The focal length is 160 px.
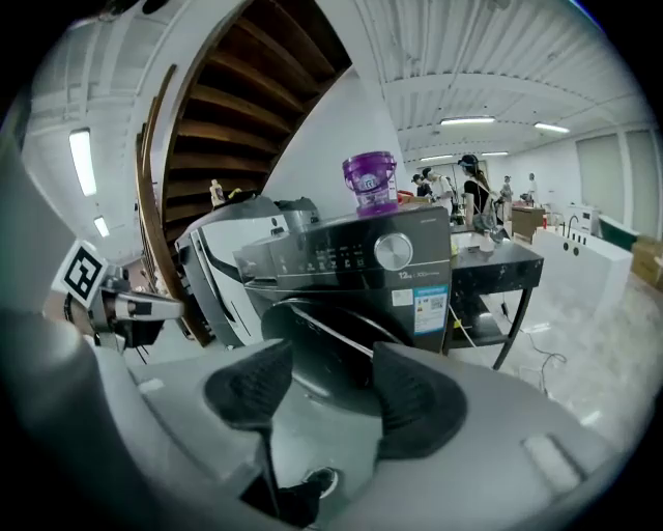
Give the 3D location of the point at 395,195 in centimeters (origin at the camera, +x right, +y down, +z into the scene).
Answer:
(18.6, -20.9, 43.2)

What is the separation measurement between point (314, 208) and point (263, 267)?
4.203 feet

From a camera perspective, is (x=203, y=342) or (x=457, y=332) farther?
(x=203, y=342)

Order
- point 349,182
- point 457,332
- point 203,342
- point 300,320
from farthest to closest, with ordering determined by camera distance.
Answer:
1. point 203,342
2. point 457,332
3. point 349,182
4. point 300,320

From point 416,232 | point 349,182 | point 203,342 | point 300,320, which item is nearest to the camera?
point 416,232

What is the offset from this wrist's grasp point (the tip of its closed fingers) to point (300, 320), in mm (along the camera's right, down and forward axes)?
(-66, 73, 234)

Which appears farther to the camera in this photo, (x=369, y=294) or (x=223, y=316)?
(x=223, y=316)

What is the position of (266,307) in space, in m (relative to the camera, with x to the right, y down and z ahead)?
(-0.208, 0.132, 0.465)

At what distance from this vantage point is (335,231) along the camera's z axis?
28.7cm

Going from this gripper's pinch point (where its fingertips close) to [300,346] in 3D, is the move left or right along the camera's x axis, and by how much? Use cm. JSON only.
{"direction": "left", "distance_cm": 7.7}

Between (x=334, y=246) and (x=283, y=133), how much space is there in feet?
6.202

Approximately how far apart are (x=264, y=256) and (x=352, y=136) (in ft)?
5.651

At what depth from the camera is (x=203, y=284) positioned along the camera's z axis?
0.752 m

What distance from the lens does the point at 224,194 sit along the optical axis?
1493 mm

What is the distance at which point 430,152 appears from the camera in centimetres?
365.6

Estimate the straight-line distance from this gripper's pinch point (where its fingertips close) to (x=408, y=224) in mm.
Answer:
223

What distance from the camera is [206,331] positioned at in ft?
4.349

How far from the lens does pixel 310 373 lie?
420 mm

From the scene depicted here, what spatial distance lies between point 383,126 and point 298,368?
2383 mm

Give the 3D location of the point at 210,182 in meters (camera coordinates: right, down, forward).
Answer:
(-1.233, -0.842, 1.244)

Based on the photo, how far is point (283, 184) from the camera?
5.625ft

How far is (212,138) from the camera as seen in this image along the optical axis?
0.865 metres

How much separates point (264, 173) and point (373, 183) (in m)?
1.857

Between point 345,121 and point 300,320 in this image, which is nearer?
point 300,320

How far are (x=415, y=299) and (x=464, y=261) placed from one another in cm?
54.9

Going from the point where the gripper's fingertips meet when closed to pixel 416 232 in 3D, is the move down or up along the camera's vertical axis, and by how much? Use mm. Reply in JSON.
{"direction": "up", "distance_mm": 107}

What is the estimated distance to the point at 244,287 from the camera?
0.496 meters
